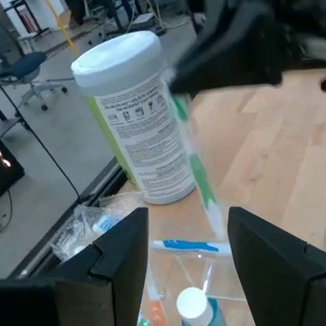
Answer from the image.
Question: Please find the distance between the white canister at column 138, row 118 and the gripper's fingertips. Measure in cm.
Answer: 23.7 centimetres

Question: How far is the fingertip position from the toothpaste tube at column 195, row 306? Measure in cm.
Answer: 12.7 centimetres

